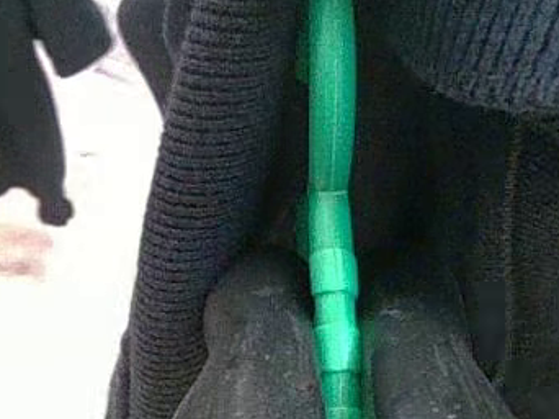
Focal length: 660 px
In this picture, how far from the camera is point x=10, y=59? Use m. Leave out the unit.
0.705
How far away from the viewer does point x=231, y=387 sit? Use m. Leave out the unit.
0.062
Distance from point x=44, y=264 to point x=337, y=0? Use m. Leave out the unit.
0.961
